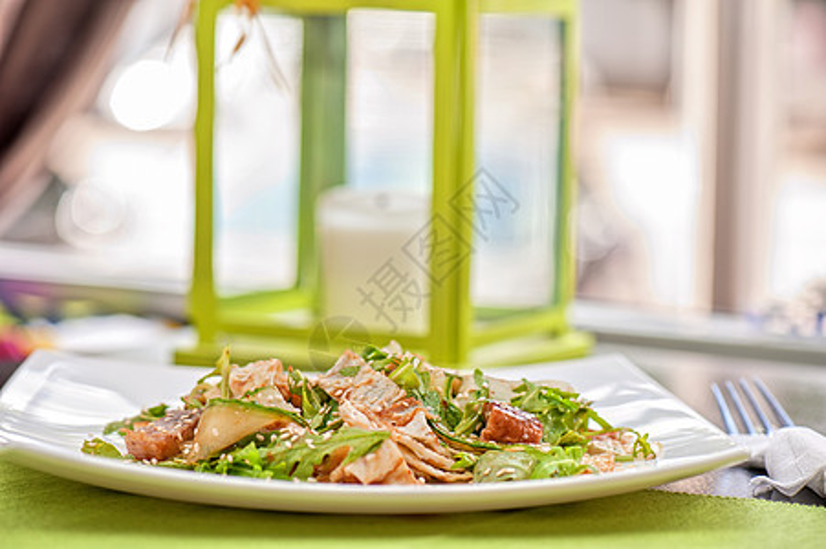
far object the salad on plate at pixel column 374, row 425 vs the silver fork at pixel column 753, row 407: the silver fork
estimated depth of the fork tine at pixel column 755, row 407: 79.8 centimetres
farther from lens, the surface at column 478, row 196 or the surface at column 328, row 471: the surface at column 478, row 196
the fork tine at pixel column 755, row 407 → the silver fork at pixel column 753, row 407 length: 0.6 centimetres
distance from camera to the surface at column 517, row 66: 92.1 centimetres
